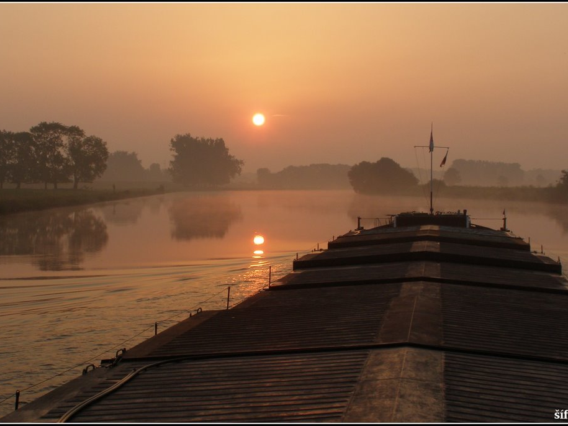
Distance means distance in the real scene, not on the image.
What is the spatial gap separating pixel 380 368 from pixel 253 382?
8.83 feet

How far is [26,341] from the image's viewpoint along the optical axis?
19.8m

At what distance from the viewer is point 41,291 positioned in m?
28.1

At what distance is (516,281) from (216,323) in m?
12.9

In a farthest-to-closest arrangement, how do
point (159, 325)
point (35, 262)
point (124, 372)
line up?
point (35, 262) → point (159, 325) → point (124, 372)

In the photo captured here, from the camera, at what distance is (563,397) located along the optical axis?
11.1 metres

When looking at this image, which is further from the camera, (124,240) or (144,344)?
(124,240)

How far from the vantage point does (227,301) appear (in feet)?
81.8

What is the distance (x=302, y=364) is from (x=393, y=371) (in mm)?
2285

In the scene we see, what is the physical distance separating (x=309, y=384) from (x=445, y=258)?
17.3 meters

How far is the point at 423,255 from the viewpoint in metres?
27.9

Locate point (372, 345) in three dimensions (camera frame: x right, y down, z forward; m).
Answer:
(2.13, 3.18, 13.87)

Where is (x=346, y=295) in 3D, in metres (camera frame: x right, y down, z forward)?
(2.27, 3.01, 20.91)

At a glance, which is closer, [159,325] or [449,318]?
[449,318]

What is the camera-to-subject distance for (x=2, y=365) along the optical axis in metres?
17.5

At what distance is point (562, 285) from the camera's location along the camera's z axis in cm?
2352

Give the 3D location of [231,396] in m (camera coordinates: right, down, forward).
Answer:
(-1.06, 3.68, 11.52)

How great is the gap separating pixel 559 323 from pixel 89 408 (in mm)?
13229

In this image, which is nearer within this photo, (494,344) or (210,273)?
(494,344)

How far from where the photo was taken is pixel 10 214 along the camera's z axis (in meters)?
78.2

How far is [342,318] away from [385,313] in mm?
1286

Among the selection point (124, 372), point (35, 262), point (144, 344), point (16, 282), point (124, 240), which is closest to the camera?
point (124, 372)

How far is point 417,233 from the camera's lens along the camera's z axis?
3883cm
